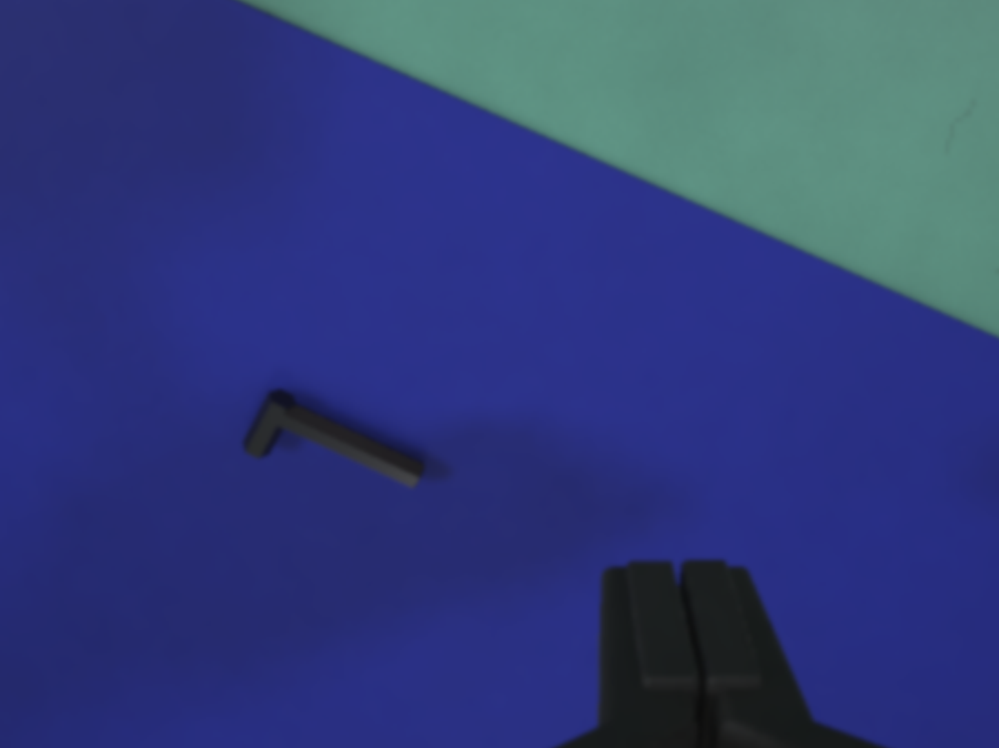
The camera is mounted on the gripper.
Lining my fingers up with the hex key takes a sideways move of 6.6 cm left.
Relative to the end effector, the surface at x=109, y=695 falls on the left.
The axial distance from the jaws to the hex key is 5.9 cm.
